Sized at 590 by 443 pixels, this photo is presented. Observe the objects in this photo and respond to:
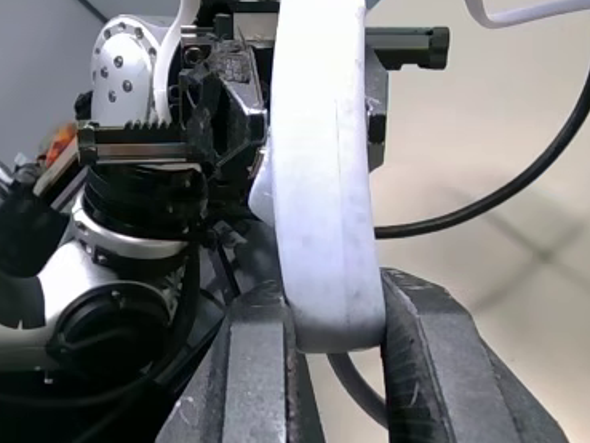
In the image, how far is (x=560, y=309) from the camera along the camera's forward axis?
0.885ft

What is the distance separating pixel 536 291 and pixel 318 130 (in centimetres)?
22.4

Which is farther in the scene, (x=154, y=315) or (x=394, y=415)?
(x=154, y=315)

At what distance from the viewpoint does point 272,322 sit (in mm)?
78

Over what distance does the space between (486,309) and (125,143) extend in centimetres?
17.9

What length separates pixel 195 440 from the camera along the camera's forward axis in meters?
0.064

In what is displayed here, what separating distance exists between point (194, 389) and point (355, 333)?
0.086ft

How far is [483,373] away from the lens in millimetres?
71

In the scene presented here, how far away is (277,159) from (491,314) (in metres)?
0.229

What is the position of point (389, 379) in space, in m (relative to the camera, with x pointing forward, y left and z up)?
(0.082, -0.012, -0.021)

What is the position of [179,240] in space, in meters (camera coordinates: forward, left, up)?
(0.322, 0.059, -0.010)

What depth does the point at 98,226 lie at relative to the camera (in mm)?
315

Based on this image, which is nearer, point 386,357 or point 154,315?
point 386,357

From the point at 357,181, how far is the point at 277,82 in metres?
0.020

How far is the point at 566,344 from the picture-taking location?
0.257 meters

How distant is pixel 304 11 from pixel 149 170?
0.671 ft

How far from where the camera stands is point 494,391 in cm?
6.9

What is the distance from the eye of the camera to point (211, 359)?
74mm

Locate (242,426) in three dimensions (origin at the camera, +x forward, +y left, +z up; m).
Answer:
(0.064, 0.005, -0.021)

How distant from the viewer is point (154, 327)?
0.341 metres

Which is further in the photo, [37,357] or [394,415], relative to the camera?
[37,357]
